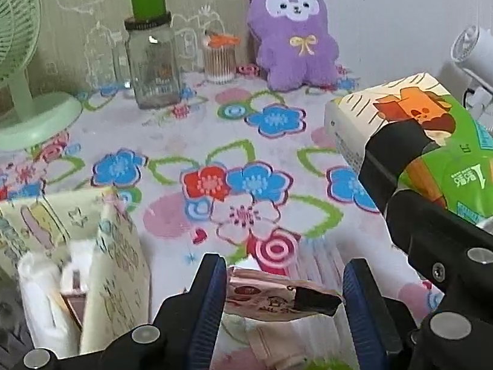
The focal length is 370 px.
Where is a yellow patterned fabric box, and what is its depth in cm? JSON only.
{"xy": [54, 220], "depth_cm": 23.5}
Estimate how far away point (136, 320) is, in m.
0.219
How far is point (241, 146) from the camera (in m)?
0.459
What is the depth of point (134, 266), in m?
0.246
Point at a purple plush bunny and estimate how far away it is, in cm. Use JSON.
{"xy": [286, 13], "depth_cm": 56.5}
